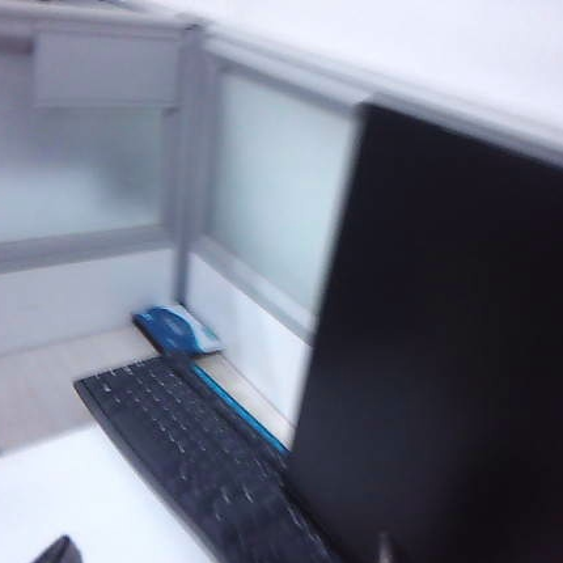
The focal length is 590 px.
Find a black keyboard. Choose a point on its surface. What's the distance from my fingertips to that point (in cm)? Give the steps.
Where the fingertips would meet: at (230, 544), depth: about 9.6 cm
Black keyboard: at (215, 478), depth: about 60.5 cm
Ahead = object depth - fingertip depth = 60.5 - 9.6 = 50.9 cm
Right of the fingertips: about -6.3 cm
Down from the fingertips: about 13.2 cm
Straight-line distance = sqrt(ahead^2 + right^2 + down^2) = sqrt(50.9^2 + (-6.3)^2 + 13.2^2) = 53.0 cm
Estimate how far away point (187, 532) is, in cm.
57.5
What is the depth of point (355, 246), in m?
0.388
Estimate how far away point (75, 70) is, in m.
0.706
